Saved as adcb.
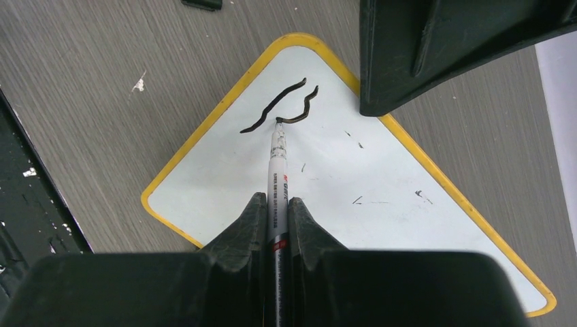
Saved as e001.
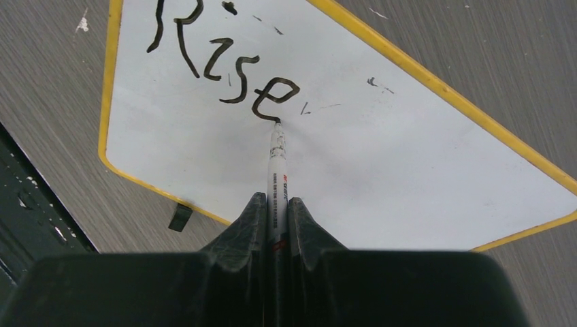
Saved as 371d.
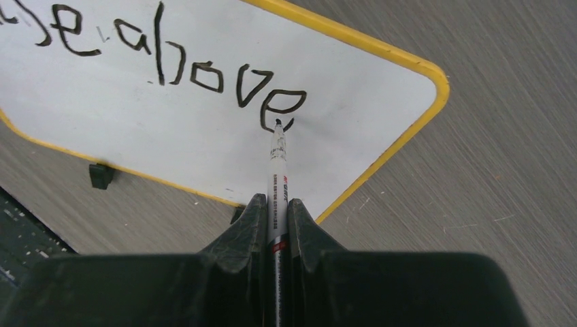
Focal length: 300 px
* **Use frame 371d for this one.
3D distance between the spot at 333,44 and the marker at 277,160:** 6.3 cm.
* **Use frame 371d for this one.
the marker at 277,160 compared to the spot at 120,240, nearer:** The marker at 277,160.
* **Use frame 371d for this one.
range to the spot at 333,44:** 14.1 cm.
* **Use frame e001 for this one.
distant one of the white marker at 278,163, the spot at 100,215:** The spot at 100,215.
